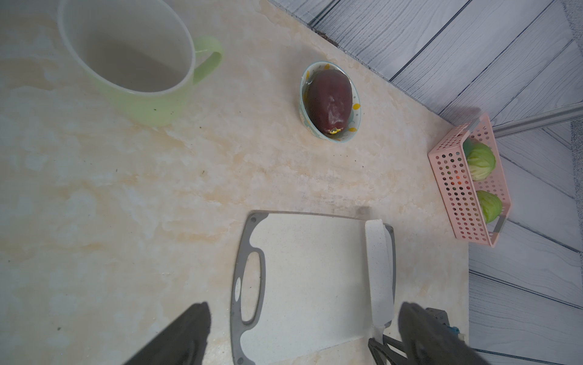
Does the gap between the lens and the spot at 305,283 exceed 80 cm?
no
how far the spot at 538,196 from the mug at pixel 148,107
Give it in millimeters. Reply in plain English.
The distance from the spot at 538,196 to the mug at pixel 148,107 is 1053 mm.
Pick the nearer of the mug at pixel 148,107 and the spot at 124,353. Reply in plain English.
Between the spot at 124,353 and the mug at pixel 148,107, the nearer to the camera turns out to be the mug at pixel 148,107.
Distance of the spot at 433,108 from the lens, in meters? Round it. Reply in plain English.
The camera sees the spot at 433,108 at a depth of 0.60 m.
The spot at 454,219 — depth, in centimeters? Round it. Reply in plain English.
The distance between the lens and the spot at 454,219 is 57 cm.
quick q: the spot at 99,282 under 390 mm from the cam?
yes
